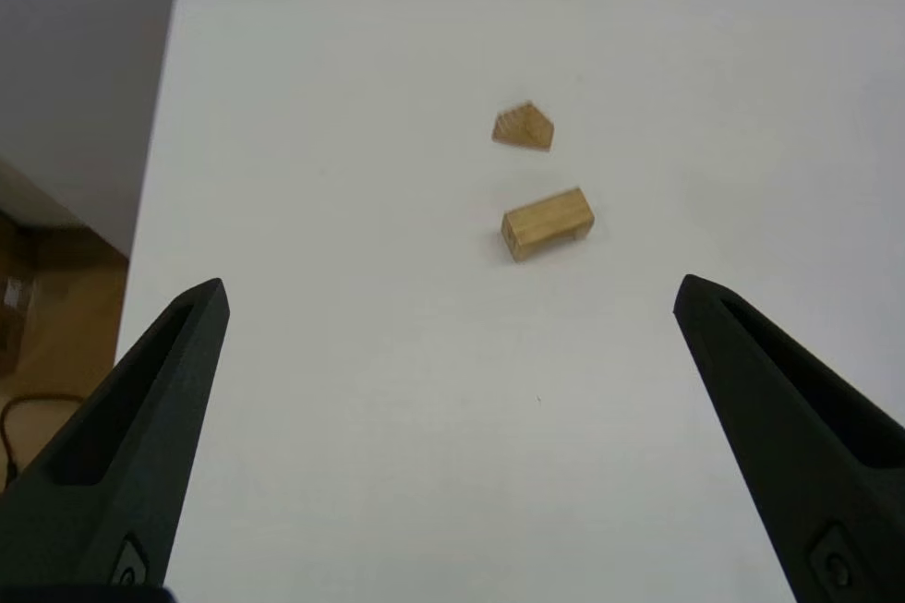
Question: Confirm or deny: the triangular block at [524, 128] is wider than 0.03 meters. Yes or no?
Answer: yes

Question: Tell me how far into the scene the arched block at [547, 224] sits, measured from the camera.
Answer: The camera's distance to the arched block at [547, 224] comes out to 0.429 meters.

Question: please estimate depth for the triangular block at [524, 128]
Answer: From where the picture was taken, the triangular block at [524, 128] is about 0.473 meters away.

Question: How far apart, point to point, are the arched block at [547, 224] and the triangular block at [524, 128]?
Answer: Measured point to point, the arched block at [547, 224] and the triangular block at [524, 128] are 0.095 meters apart.

